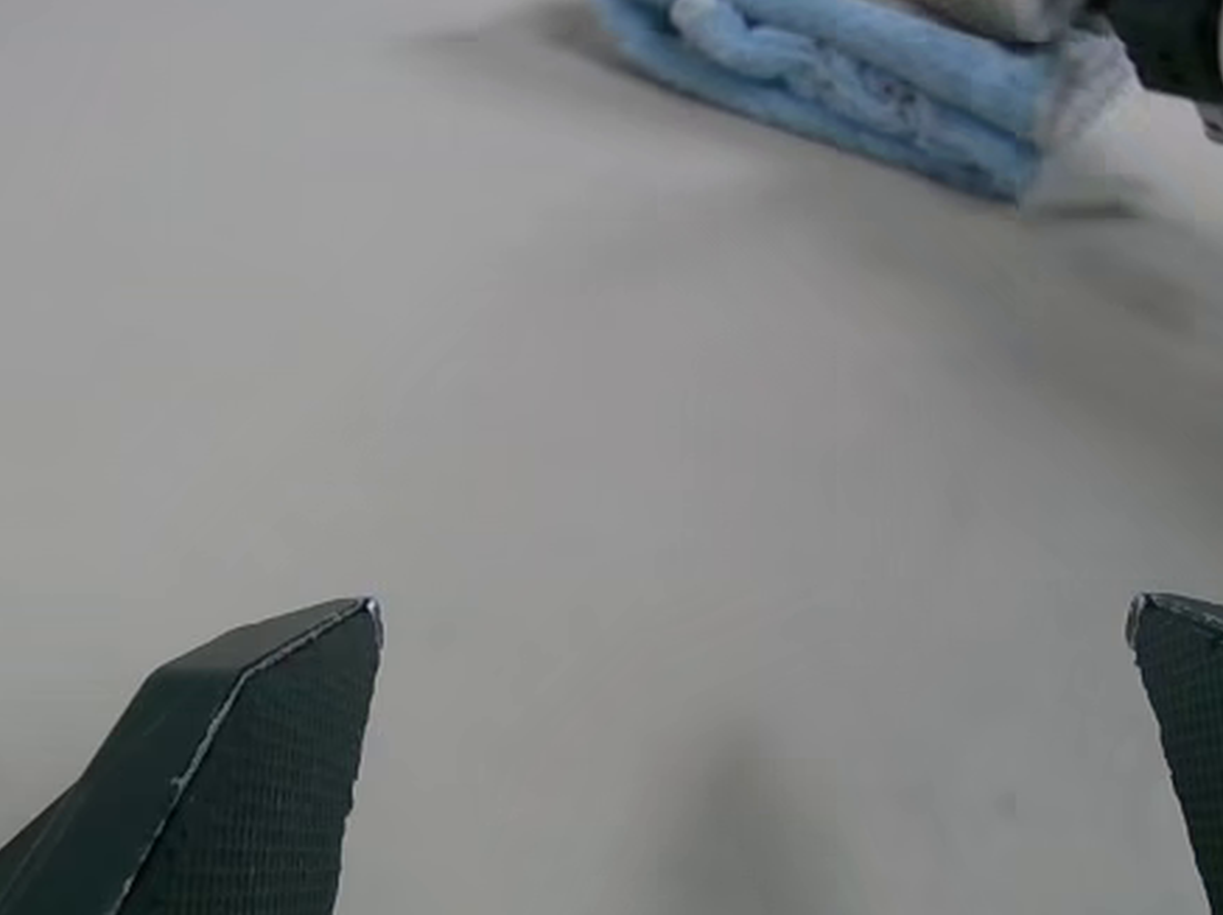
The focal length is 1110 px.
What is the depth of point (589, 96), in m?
0.350
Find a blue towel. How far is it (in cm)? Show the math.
Position in the image: (815, 60)
Endpoints: (605, 24), (1085, 123)
Size in the image = sqrt((1085 - 605)^2 + (123 - 24)^2) = 490 px
Actual size ≈ 15.8 cm
Depth = focal length * actual size / size in the image = 1110 * 15.8 / 490 = 35.8 cm
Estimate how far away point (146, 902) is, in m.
0.062
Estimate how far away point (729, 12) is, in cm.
34.5
